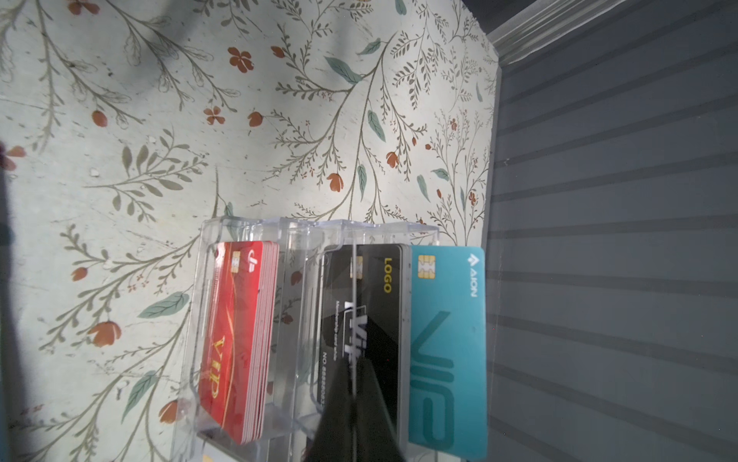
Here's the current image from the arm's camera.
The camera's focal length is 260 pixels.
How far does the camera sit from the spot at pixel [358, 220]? 23.1 cm
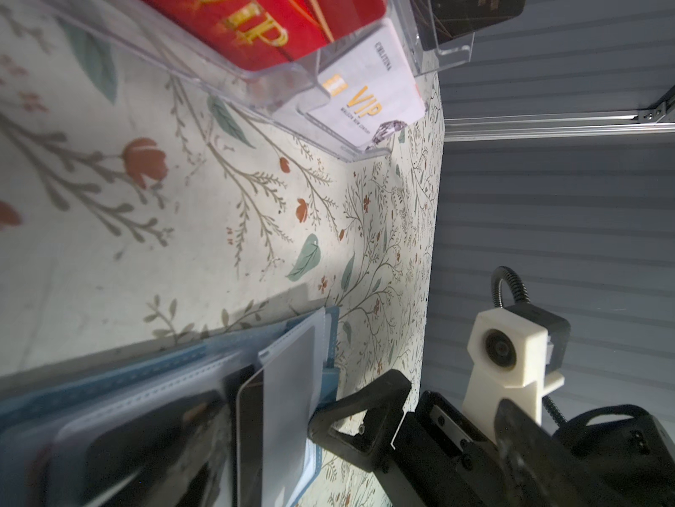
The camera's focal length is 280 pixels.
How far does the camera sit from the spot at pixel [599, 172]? 58.4 cm
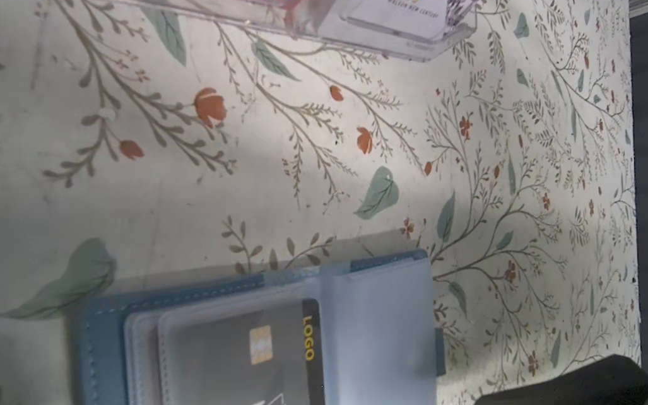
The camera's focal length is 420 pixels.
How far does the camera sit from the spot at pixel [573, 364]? 37.4 cm
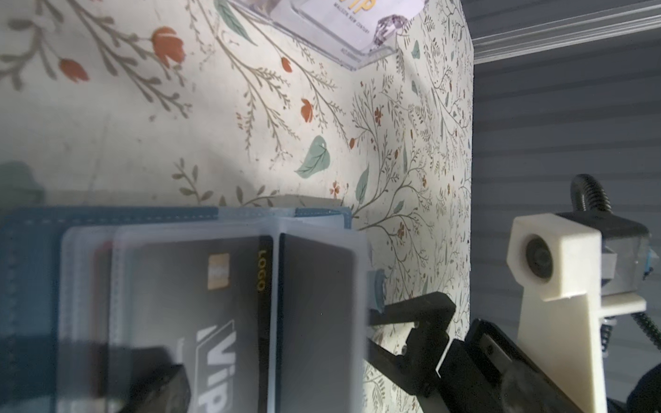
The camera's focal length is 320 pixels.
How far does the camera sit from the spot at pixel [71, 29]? 8.7 cm
